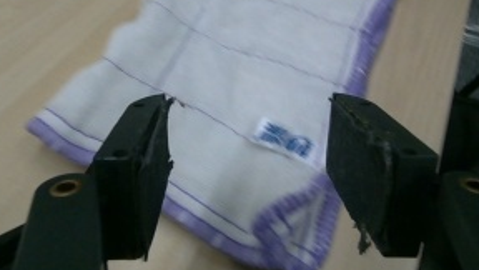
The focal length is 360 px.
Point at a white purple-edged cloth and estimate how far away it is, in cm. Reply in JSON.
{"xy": [251, 39], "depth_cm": 20.5}
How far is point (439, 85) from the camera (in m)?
0.19
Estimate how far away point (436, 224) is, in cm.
6.6
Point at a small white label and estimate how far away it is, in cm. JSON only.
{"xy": [273, 135], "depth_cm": 16.5}
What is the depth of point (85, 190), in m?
0.07
